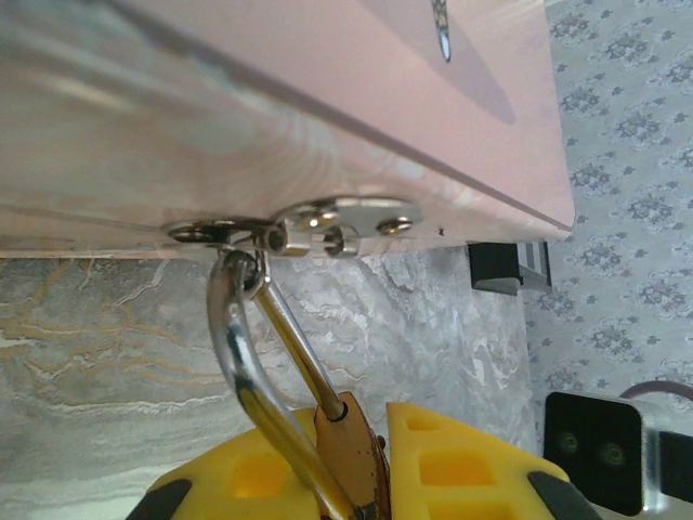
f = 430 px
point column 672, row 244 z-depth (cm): 54
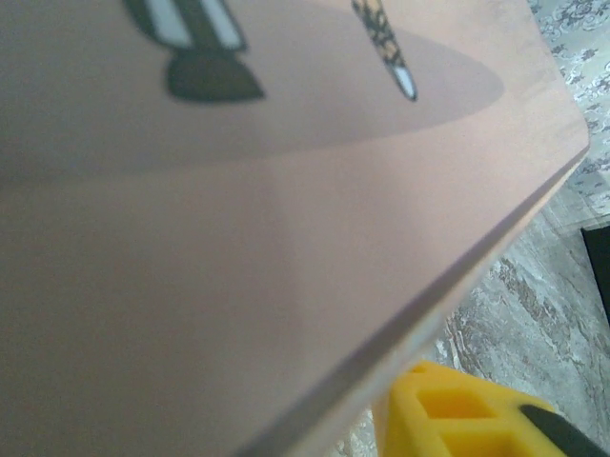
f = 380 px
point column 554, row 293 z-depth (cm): 32
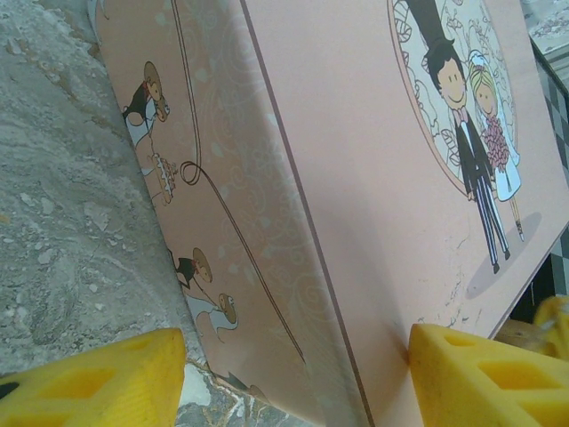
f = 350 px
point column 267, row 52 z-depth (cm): 8
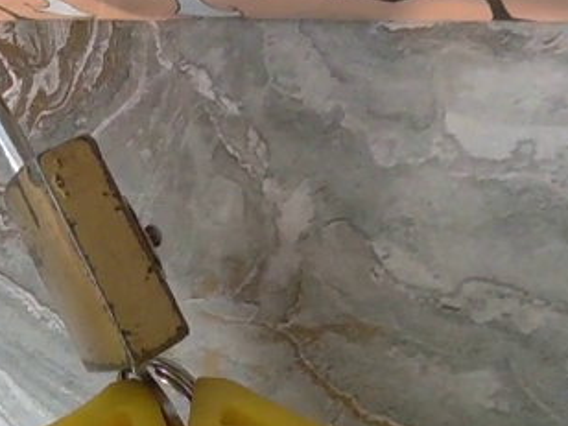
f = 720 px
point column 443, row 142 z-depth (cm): 11
